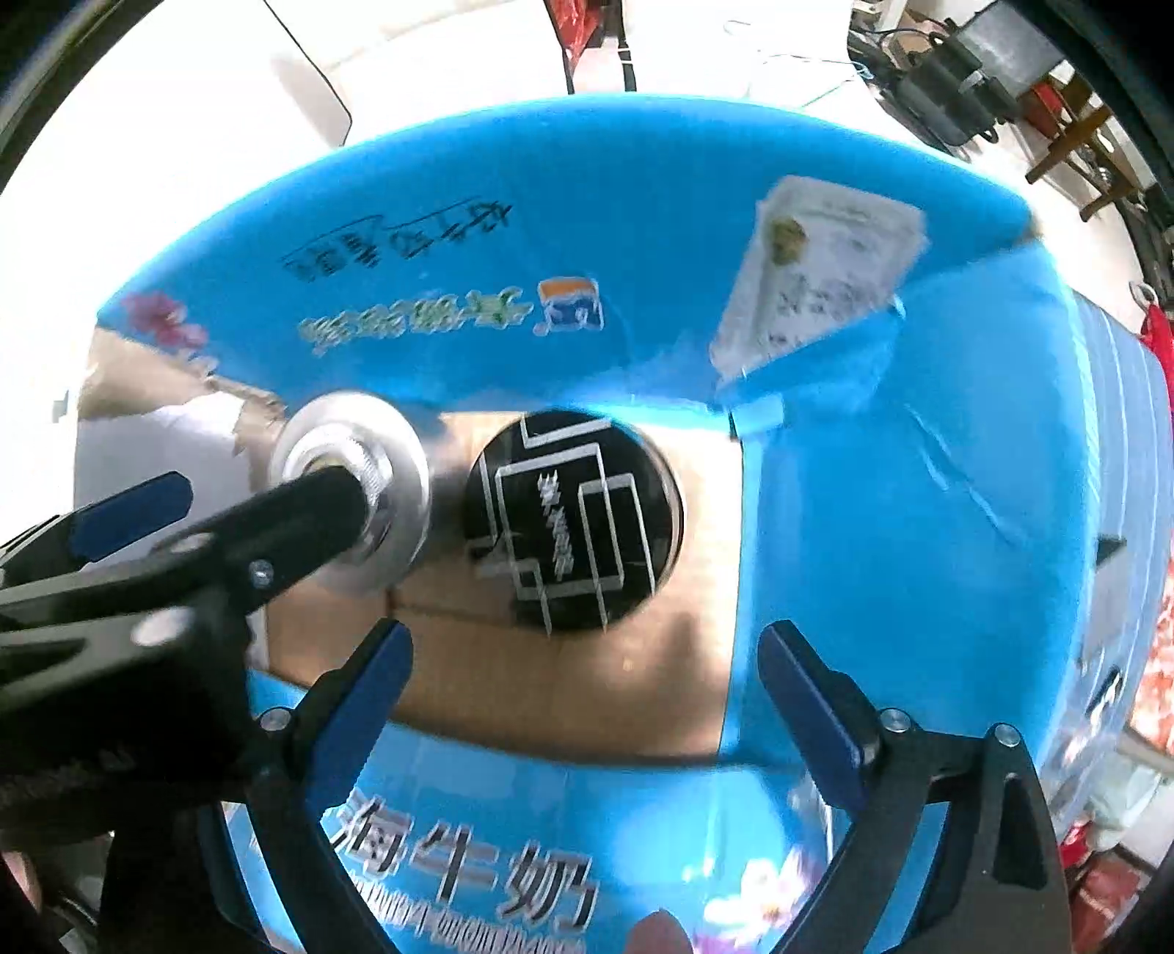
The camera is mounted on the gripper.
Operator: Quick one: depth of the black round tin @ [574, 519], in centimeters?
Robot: Roughly 15.8 cm.
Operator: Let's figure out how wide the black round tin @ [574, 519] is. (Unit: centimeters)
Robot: Roughly 7.1 cm.
